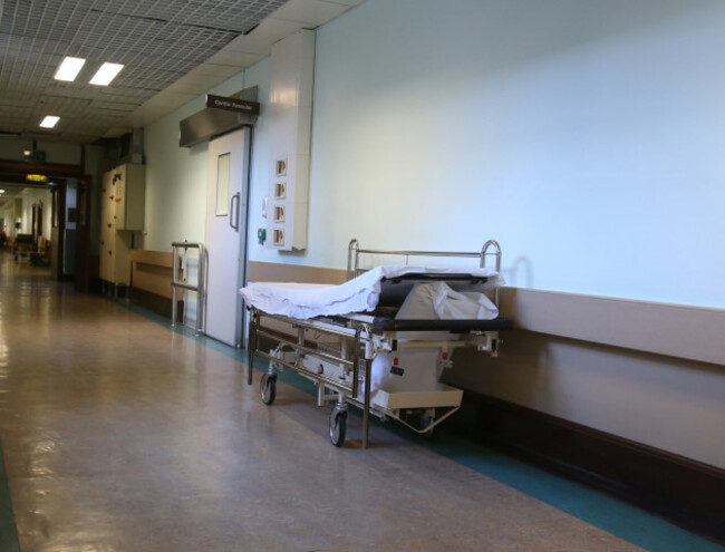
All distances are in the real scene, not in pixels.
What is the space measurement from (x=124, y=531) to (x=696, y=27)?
10.4 feet

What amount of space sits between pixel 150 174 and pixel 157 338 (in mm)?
4709

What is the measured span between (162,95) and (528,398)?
720 centimetres

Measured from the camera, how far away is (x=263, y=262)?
7.09 metres

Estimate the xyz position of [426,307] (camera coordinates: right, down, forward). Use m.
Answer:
(0.34, 0.17, 3.70)

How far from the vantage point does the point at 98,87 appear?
8.96 m

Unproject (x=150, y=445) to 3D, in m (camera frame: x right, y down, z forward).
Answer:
(-1.18, 0.94, 3.86)

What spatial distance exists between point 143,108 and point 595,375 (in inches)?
341

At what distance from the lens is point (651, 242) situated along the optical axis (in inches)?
125

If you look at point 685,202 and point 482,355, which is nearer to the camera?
point 685,202

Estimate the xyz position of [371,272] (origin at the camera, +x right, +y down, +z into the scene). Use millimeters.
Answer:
(48, -17, 3545)

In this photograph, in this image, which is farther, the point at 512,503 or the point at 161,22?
the point at 161,22

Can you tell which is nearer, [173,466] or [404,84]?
[173,466]

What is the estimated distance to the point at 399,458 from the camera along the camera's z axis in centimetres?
381

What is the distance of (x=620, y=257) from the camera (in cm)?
333

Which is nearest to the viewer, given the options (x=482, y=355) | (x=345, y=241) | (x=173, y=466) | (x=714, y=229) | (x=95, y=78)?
(x=714, y=229)

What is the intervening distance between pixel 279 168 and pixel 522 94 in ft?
10.3

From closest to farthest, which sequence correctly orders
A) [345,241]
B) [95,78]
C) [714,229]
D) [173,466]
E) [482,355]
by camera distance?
1. [714,229]
2. [173,466]
3. [482,355]
4. [345,241]
5. [95,78]

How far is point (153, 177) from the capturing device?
11.6 meters

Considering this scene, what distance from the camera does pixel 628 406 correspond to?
11.0 feet

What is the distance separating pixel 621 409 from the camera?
133 inches

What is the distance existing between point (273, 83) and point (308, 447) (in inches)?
157

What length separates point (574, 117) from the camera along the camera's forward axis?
359 cm
